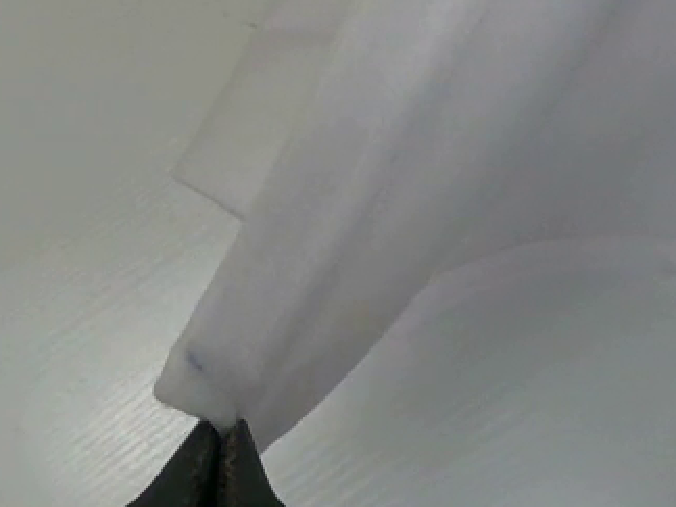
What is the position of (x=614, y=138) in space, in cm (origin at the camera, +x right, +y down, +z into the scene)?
(11.0, -4.5, 34.8)

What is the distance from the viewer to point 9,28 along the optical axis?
1.193 ft

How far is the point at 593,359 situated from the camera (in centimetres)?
34.8

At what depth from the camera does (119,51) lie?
36.1 cm

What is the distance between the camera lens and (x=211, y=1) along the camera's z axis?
35.9cm

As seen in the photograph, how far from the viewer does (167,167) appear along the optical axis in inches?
14.10

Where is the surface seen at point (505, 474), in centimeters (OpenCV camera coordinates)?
(7.1, 9.4, 34.8)

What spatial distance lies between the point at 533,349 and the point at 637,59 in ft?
0.40

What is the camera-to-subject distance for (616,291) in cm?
34.8

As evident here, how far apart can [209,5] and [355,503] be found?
224 mm

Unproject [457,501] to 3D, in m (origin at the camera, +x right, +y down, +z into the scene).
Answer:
(0.051, 0.107, 0.349)

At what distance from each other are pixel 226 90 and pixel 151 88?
3.3cm

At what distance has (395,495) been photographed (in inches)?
13.80

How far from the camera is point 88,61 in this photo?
361mm

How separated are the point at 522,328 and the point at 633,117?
94mm

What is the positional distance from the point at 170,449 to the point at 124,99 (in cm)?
15.6

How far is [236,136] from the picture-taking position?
356mm

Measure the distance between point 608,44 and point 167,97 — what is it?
18.2cm
